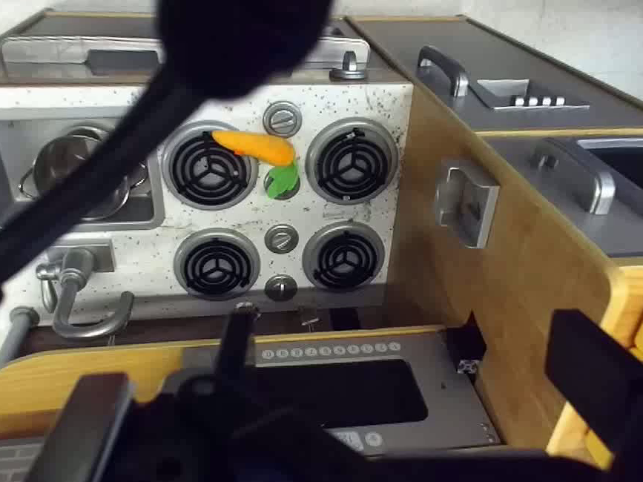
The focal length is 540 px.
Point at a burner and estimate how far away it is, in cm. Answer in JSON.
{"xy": [351, 156], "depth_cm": 75.6}
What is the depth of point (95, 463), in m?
0.089
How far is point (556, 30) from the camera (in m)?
1.220
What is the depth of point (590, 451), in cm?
46.0
